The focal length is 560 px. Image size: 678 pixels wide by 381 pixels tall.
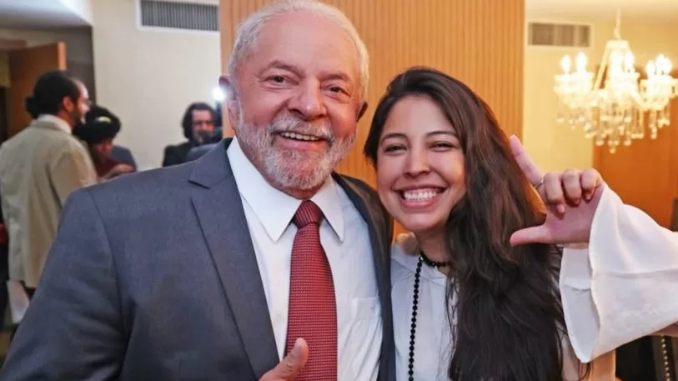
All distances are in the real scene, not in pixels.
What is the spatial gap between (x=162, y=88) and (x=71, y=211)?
160 inches

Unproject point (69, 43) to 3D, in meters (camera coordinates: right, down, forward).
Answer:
(-2.24, -1.22, 4.69)

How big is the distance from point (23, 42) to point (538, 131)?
476 centimetres

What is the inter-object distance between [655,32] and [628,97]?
9.42ft

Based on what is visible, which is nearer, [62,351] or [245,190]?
[62,351]

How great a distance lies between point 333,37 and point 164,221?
481 mm

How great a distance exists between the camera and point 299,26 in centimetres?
110

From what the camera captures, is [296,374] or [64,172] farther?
[64,172]

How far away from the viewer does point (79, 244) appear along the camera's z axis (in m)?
0.94

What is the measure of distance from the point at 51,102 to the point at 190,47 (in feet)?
7.29

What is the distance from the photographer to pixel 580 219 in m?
1.02

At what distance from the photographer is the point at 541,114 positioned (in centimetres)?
563

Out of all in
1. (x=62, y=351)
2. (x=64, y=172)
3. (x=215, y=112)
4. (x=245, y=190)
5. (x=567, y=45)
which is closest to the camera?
(x=62, y=351)

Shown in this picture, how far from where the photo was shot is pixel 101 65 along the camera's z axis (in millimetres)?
4625

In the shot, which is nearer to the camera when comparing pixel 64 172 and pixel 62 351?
pixel 62 351

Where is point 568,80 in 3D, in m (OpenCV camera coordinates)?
(1.52, -0.73, 3.72)

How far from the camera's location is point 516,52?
2.04 m

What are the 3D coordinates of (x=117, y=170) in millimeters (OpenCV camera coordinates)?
(-1145, -103, 2907)

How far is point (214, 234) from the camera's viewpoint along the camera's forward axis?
3.32 ft

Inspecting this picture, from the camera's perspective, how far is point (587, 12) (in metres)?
5.21

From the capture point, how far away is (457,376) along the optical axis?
1097 mm

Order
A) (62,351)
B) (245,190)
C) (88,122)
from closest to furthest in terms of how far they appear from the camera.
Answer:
1. (62,351)
2. (245,190)
3. (88,122)

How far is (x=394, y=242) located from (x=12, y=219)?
235 cm
